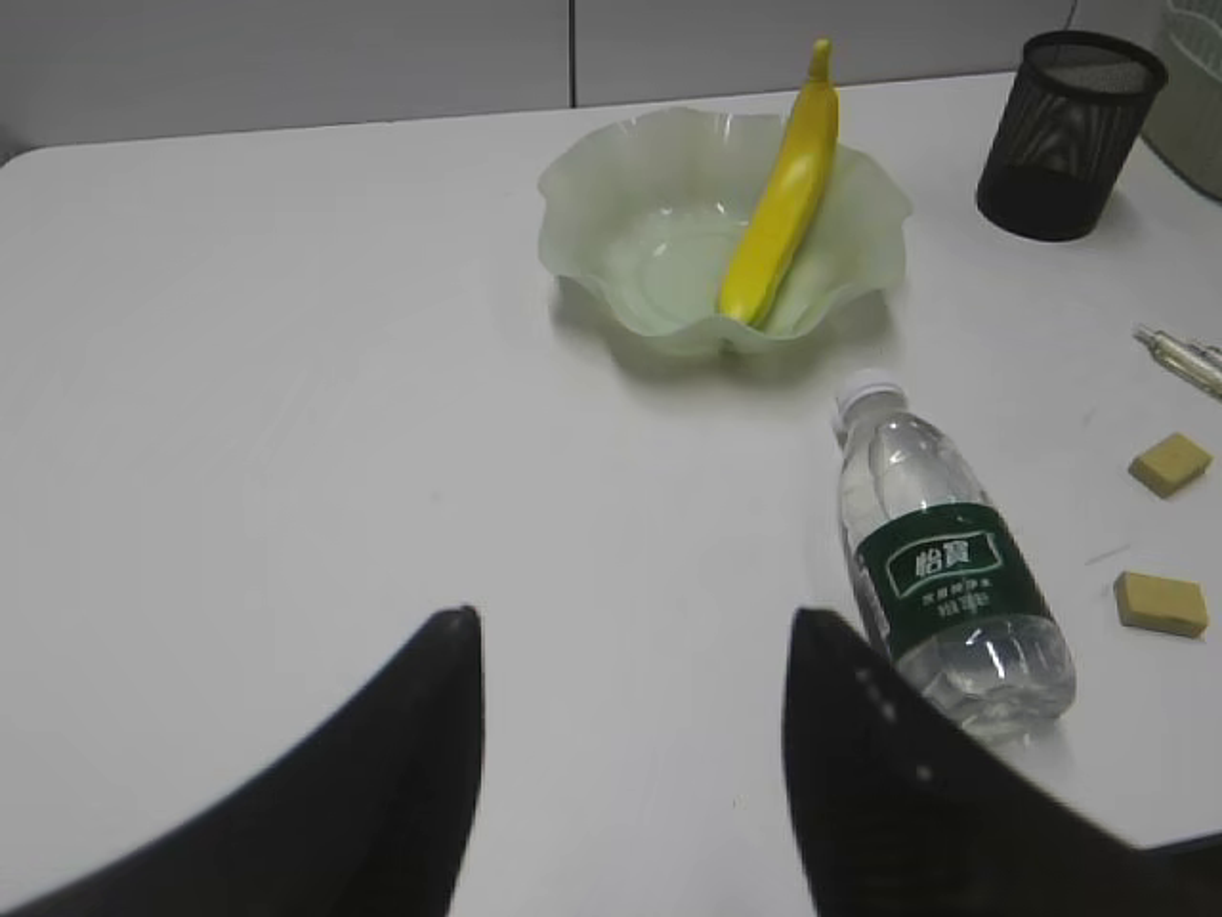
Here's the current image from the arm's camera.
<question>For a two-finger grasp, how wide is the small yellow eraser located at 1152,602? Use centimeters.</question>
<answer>Probably around 2.2 cm.</answer>
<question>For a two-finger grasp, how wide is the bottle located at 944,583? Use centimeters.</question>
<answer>Probably around 6.5 cm.</answer>
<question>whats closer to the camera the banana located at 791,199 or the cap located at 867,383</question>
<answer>The cap is closer to the camera.</answer>
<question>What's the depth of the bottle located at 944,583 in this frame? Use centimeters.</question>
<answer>About 36.2 cm from the camera.</answer>
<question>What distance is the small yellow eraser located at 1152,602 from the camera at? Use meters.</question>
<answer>Somewhere near 0.403 m.</answer>
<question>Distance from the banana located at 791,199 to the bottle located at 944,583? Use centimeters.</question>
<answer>Best guess: 26.6 cm.</answer>
